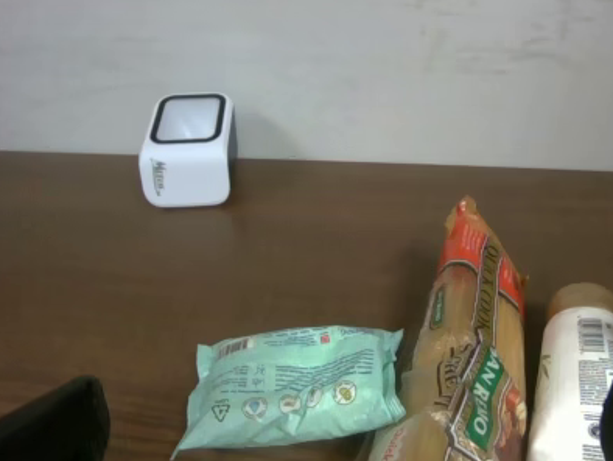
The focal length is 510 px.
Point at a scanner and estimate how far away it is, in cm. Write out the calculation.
Position in the image: (187, 151)
Edges: (140, 151), (234, 151)
Apparent size = 234 − 140 = 94 px
Real size ≈ 9.3 cm
Distance = focal length × real size / apparent size = 510 × 9.3 / 94 = 50.5 cm
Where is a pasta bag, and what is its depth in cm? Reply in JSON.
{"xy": [458, 394], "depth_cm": 24.0}
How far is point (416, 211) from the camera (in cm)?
52.1
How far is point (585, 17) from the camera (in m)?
0.53
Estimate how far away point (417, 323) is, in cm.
37.1
